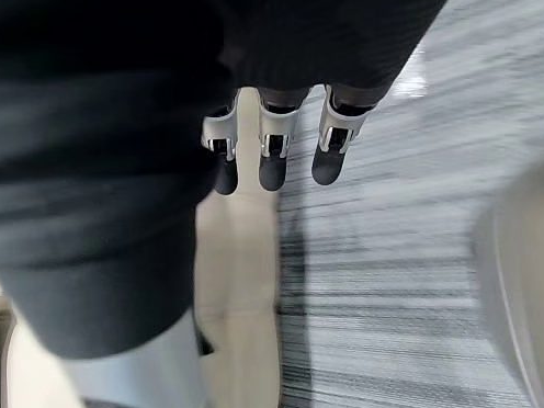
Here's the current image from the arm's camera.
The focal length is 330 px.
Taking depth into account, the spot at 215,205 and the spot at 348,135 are 37.2 centimeters apart.
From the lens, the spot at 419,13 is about 7.5 centimeters away.
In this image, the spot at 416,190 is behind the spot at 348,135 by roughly 42.7 centimeters.
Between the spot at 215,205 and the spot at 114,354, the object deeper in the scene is the spot at 215,205.
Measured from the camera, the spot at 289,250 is 70.0 centimeters away.
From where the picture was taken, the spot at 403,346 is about 57.3 centimeters away.
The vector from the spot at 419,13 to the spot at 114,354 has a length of 9.2 centimeters.
